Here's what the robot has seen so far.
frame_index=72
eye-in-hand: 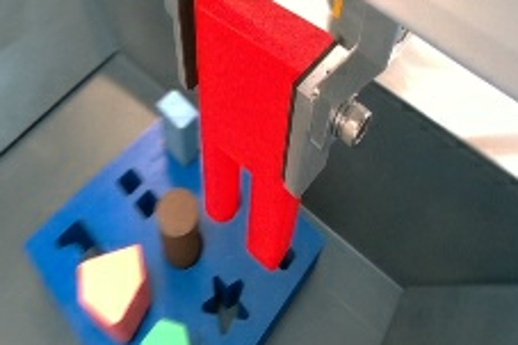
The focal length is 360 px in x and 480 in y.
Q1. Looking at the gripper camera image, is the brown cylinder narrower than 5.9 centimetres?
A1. yep

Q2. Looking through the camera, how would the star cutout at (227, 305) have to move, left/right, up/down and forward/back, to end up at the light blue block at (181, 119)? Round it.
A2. 5 centimetres to the left, 15 centimetres up and 0 centimetres back

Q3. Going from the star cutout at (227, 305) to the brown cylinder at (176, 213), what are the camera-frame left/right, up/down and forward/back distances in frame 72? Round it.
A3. 5 centimetres to the left, 8 centimetres up and 5 centimetres back

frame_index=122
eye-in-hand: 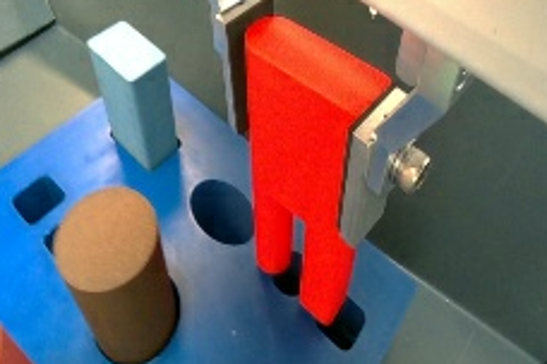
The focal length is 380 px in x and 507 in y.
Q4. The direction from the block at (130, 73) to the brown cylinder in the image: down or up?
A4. down

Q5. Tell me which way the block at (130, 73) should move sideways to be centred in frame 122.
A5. right

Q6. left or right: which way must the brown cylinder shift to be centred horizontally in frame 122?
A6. right

